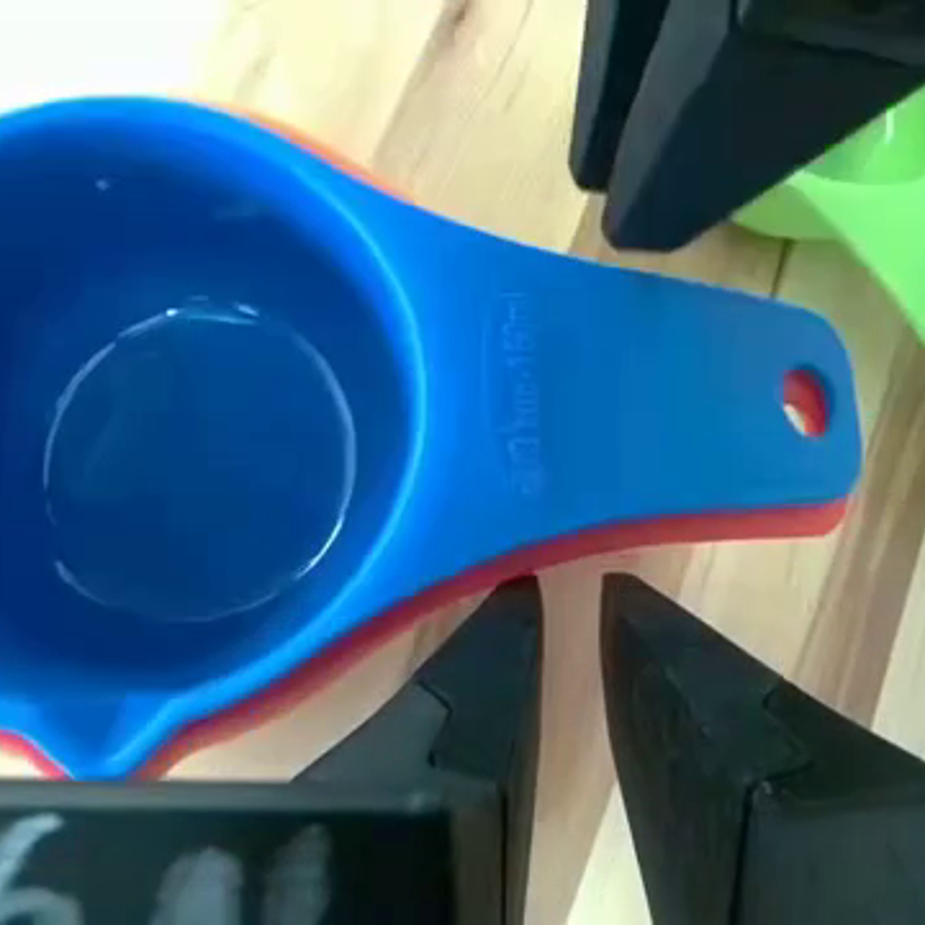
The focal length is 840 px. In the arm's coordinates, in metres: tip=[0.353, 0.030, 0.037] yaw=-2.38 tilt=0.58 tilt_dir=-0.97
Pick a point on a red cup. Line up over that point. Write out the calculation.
Red cup: at (700, 528)
Going straight down, the gripper lands at: (530, 627)
Error right in the image ≈ 0.015 m
Error up in the image ≈ 0.010 m
Image right, in the arm's axes = (cos(yaw), sin(yaw)) = (cos(-2.38), sin(-2.38)) = (-0.724, -0.690)
Image up, in the arm's axes = (-sin(yaw), cos(yaw)) = (0.690, -0.724)
Move = error right × image right + error up × image up = 0.015 × (-0.724, -0.690) + 0.010 × (0.690, -0.724) = (-0.004, -0.018) m
Goal = tip + move = (0.353, 0.030) + (-0.004, -0.018) = (0.349, 0.012) m
Length of the move = √((-0.004)² + (-0.018)²) = 0.018 m
Lined up before moving (within 0.02 m)? 0.018 < 0.02, so yes
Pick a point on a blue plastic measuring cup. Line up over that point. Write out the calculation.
Blue plastic measuring cup: at (188, 425)
Going straight down, the gripper lands at: (530, 627)
Error right in the image ≈ -0.058 m
Error up in the image ≈ 0.030 m
Image right, in the arm's axes = (cos(yaw), sin(yaw)) = (cos(-2.38), sin(-2.38)) = (-0.724, -0.690)
Image up, in the arm's axes = (-sin(yaw), cos(yaw)) = (0.690, -0.724)
Move = error right × image right + error up × image up = -0.058 × (-0.724, -0.690) + 0.030 × (0.690, -0.724) = (0.063, 0.018) m
Goal = tip + move = (0.353, 0.030) + (0.063, 0.018) = (0.416, 0.048) m
Length of the move = √(0.063² + 0.018²) = 0.066 m
Lined up before moving (within 0.02 m)? 0.066 ≥ 0.02, so no
